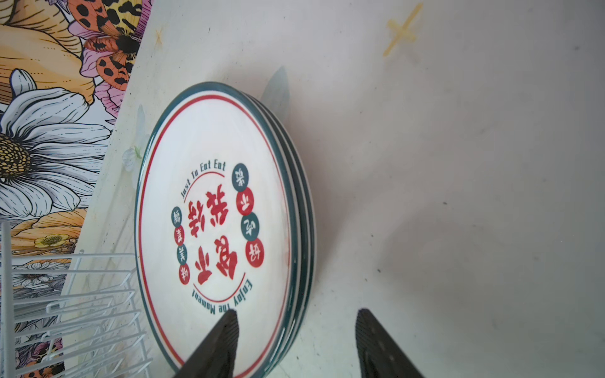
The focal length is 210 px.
Q1. What is the distance between the camera and the stacked plates seen at (x=213, y=213)? Use centimeters.
A1. roughly 16.6 centimeters

Q2. Point (x=394, y=79) or point (x=206, y=276): which one is farther away from the camera?
A2. point (x=206, y=276)

Q3. Depth reading at point (x=495, y=186)? Use centimeters.
A3. roughly 8.6 centimeters

Q4. What's the straight distance from the table seen at (x=459, y=164) over to point (x=206, y=276)? Use centimeters.
A4. roughly 17.8 centimeters

Q5. Straight-line distance, the stacked plates seen at (x=213, y=213) to point (x=365, y=108)? Use centimeters.
A5. roughly 12.8 centimeters

Q6. Pick the nearer of the table seen at (x=459, y=164) and point (x=377, y=117).
A6. the table seen at (x=459, y=164)

Q7. What is the distance between the camera and point (x=410, y=88)? Use centimeters.
A7. roughly 10.4 centimeters

